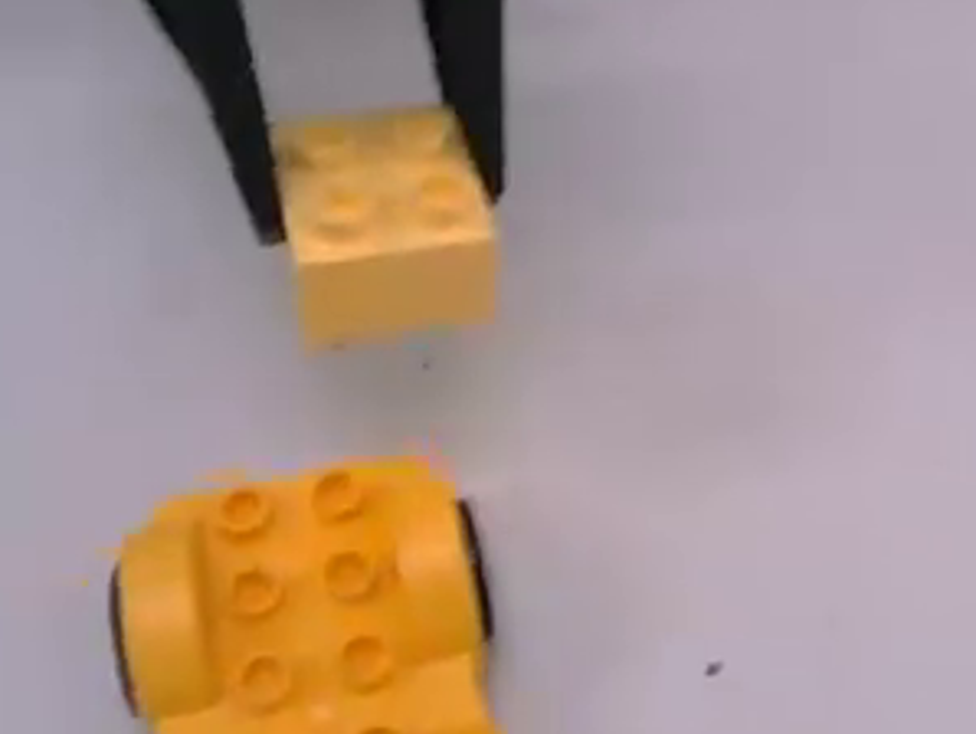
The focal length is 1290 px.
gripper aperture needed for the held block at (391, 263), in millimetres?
Approximately 32 millimetres.

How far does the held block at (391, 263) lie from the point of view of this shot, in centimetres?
Approximately 19.7 centimetres.

